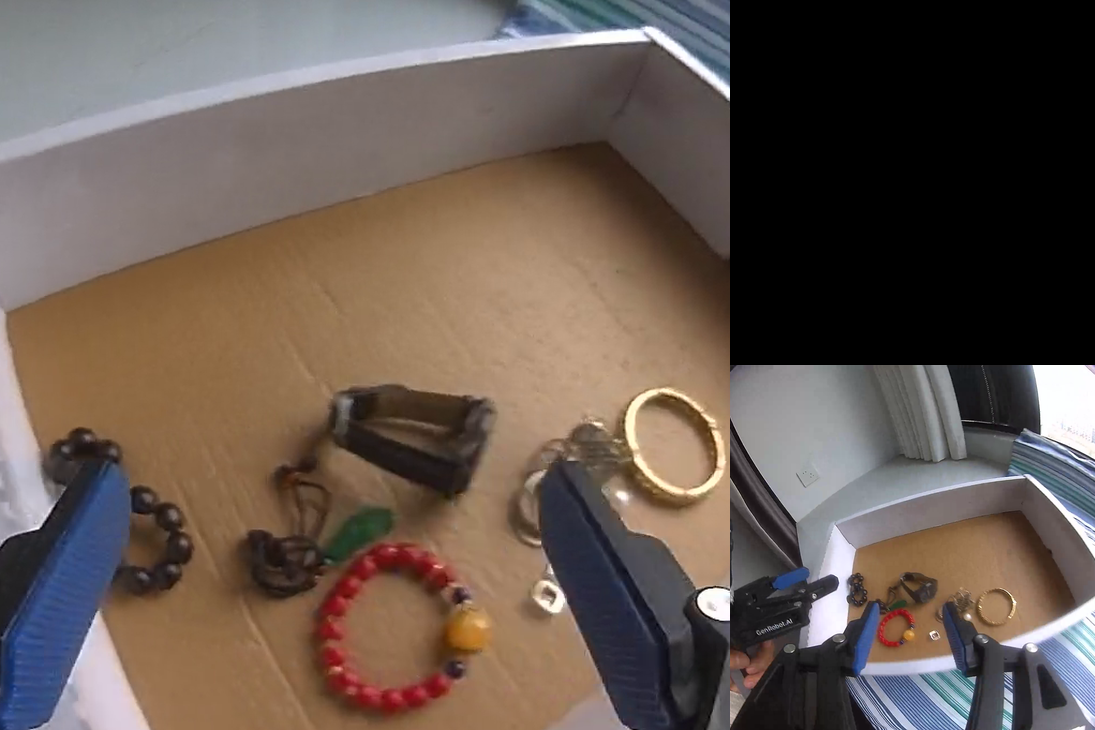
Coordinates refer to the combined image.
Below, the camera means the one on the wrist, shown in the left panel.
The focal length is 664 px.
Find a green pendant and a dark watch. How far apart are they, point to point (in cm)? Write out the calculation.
Green pendant: pixel (358, 531), depth ≈ 26.5 cm
Dark watch: pixel (410, 437), depth ≈ 28.3 cm
Offset across the image ≈ 4.3 cm
Depth offset = 28.3 − 26.5 = 1.8 cm
Total distance = √(offset across the image² + depth offset²) = √(4.3² + 1.8²) = 4.7 cm
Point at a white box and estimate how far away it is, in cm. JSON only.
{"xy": [227, 145], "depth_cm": 31.3}
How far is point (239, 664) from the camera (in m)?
0.223
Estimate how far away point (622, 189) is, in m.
0.443
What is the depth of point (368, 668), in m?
0.227
